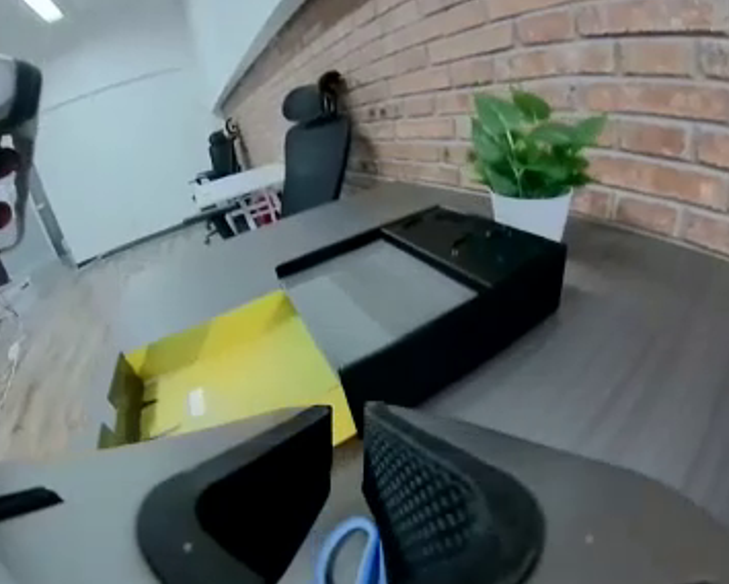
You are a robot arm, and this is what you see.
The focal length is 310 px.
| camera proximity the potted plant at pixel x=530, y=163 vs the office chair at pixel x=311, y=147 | The potted plant. |
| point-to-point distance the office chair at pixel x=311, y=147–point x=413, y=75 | 48 centimeters. |
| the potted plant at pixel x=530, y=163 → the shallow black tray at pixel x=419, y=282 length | 19 centimeters. |
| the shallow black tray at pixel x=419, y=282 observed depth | 29 centimeters. |
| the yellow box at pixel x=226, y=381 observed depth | 29 centimeters. |
